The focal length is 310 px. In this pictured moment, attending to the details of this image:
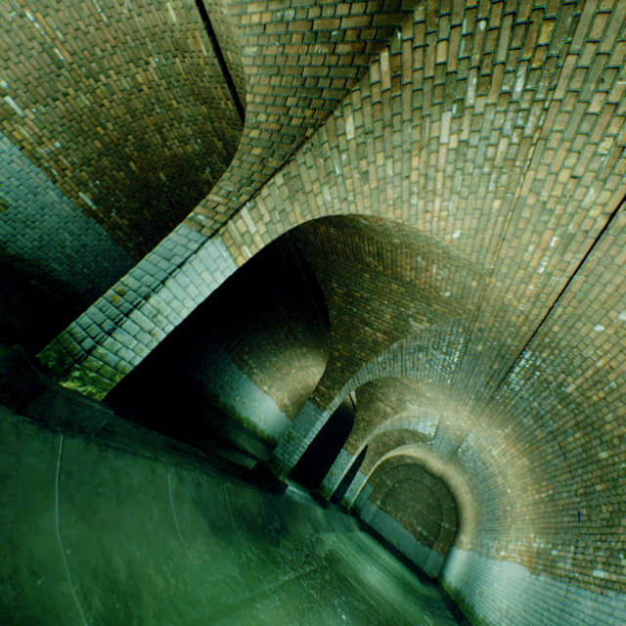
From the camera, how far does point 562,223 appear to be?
10.7ft

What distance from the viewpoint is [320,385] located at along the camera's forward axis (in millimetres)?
7051

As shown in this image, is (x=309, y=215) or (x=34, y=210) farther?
(x=34, y=210)

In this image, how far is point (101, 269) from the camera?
269 inches

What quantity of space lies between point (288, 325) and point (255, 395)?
4.13 m

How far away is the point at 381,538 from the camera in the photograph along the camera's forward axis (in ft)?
57.0

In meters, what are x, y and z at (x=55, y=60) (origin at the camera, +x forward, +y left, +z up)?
(4.88, 4.02, 3.94)

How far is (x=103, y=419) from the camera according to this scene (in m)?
2.53

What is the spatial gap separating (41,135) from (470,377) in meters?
9.24

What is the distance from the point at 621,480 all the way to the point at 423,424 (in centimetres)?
743

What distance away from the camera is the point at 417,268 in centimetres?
538

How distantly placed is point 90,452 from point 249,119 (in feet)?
11.2

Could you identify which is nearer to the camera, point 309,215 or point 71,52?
point 309,215

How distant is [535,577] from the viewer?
5742mm

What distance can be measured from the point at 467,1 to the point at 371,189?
63.3 inches

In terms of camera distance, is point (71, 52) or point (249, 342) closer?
point (71, 52)

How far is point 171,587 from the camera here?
2.22 meters

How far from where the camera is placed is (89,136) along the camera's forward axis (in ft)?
18.6

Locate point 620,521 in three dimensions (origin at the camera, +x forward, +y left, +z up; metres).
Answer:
(4.05, -3.98, -2.70)

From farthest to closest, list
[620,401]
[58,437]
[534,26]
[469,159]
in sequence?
[620,401] → [469,159] → [534,26] → [58,437]

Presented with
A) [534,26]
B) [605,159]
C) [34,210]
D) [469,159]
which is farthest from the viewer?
[34,210]

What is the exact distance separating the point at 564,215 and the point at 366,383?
8.63m

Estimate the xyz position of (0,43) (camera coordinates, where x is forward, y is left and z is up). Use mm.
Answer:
(4500, 4493, 3874)
